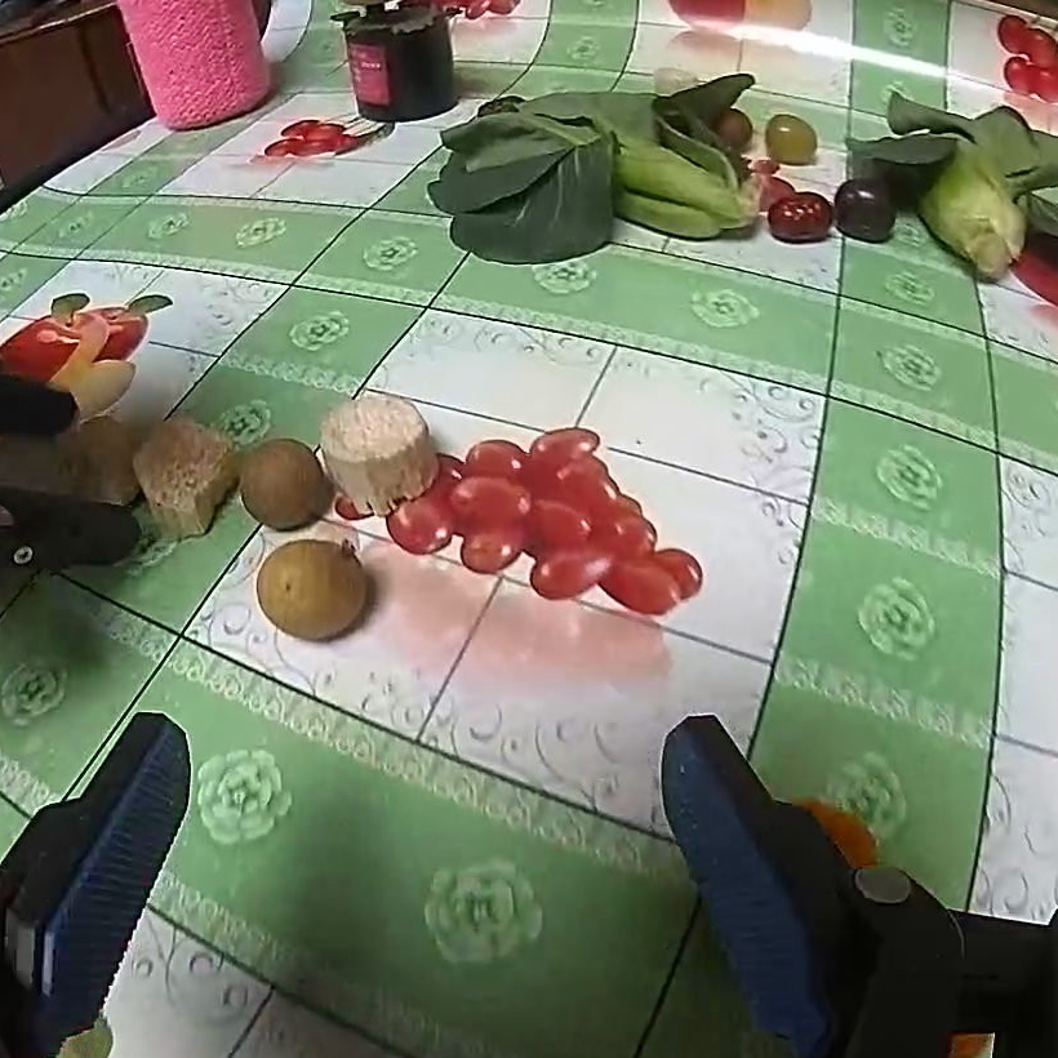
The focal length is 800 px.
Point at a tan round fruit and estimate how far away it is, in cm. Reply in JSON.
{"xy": [310, 586], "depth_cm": 17.6}
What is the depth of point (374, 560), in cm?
20.2
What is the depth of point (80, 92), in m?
1.25
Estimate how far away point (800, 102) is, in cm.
36.7
